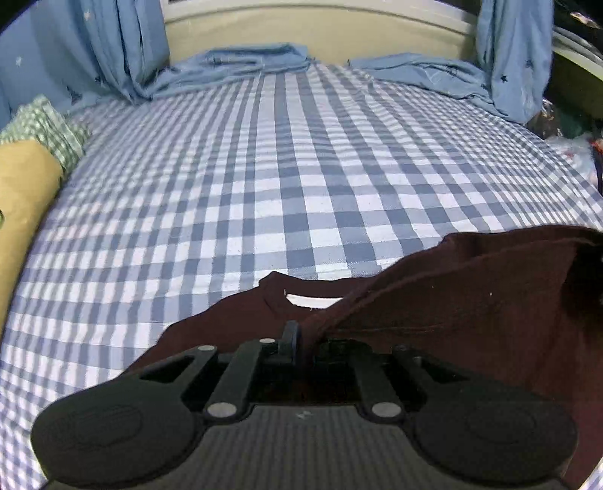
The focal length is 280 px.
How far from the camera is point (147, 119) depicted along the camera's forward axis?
0.527m

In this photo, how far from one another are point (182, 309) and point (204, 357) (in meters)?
0.175

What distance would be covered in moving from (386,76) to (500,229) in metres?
0.666

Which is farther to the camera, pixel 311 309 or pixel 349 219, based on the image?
pixel 349 219

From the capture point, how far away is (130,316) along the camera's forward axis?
232 mm

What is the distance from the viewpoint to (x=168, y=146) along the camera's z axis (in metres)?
0.429

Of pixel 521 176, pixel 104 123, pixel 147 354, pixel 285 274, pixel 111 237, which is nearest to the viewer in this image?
pixel 147 354

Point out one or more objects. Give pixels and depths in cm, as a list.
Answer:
- bed [286, 181]: 35.2 cm
- checked bedsheet [302, 170]: 36.9 cm

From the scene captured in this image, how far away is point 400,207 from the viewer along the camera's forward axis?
12.85 inches

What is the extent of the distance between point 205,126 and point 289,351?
507 mm

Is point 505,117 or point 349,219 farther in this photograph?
point 505,117

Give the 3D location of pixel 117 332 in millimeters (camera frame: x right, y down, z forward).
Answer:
(-182, 69, 221)

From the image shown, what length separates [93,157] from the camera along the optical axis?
435 mm

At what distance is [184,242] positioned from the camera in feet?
0.946

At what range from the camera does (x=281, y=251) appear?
11.08 inches

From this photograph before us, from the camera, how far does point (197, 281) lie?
10.18 inches

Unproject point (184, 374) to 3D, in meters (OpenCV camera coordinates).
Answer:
(-0.035, 0.033, 0.072)

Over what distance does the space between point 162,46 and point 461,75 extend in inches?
38.36
